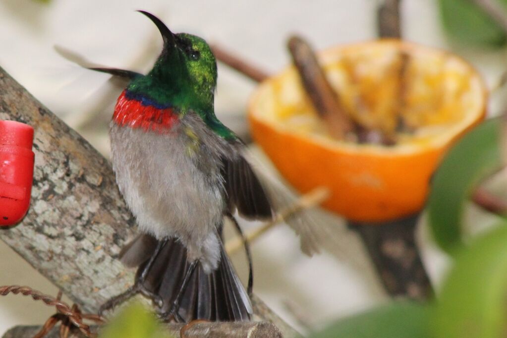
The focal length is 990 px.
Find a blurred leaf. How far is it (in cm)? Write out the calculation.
Position in the image: (461, 180)
Endpoints: (435, 240), (490, 119)
Apparent size = sqrt((490 - 435)^2 + (240 - 119)^2) = 133 px
True size ≈ 3.8 cm
Distance = focal length * true size / apparent size = 990 * 3.8 / 133 = 28.3 cm
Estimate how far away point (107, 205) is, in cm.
24.9
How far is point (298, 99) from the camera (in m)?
0.389
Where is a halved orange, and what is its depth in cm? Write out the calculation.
Position in the image: (378, 107)
Endpoints: (266, 153), (485, 92)
Apparent size = sqrt((485 - 266)^2 + (153 - 92)^2) = 227 px
True size ≈ 8.6 cm
Distance = focal length * true size / apparent size = 990 * 8.6 / 227 = 37.5 cm
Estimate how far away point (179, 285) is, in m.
0.268
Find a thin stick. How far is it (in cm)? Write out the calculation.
Position in the image: (320, 88)
Endpoints: (291, 37), (345, 138)
Apparent size = sqrt((345 - 291)^2 + (138 - 37)^2) = 115 px
True size ≈ 4.1 cm
Distance = focal length * true size / apparent size = 990 * 4.1 / 115 = 35.3 cm
